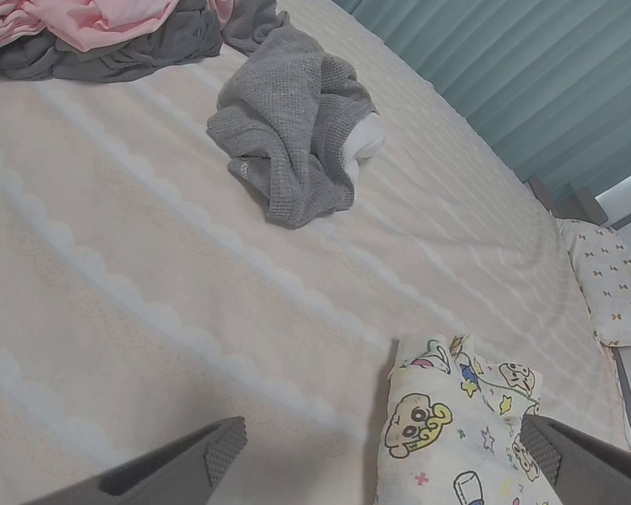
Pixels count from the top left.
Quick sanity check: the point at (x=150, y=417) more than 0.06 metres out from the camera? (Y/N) Y.
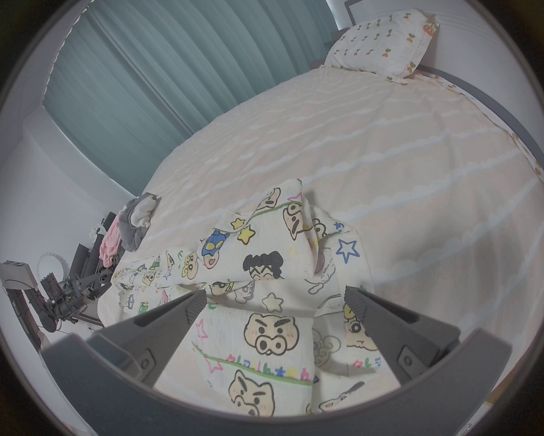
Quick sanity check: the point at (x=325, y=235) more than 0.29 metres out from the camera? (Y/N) N.
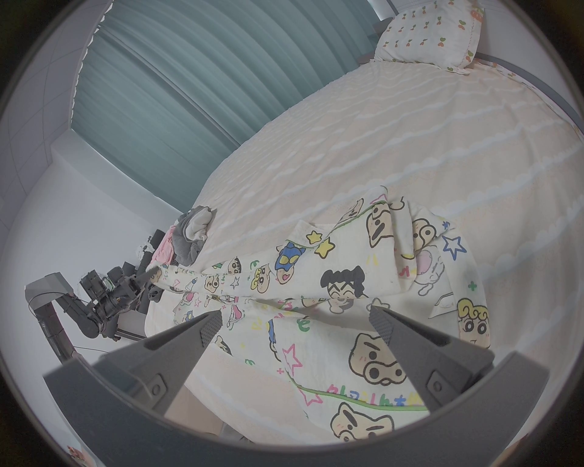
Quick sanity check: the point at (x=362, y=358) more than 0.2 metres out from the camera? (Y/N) N.
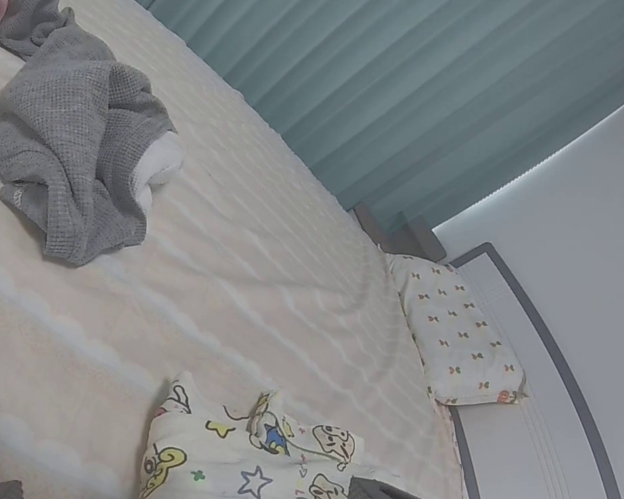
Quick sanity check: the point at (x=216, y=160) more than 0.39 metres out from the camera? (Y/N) Y.
